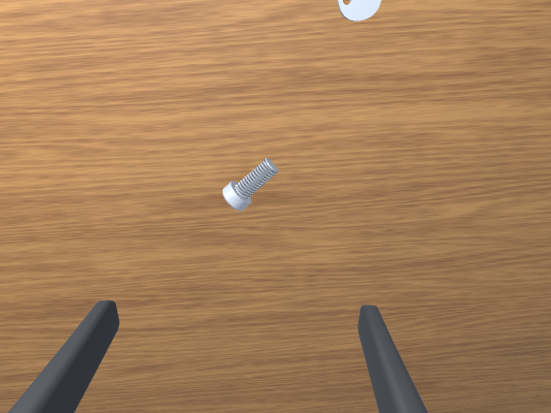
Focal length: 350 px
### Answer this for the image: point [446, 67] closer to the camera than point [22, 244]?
yes

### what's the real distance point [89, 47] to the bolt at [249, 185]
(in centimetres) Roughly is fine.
10

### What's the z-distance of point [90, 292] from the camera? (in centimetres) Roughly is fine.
22

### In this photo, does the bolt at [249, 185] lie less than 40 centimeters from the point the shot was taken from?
yes

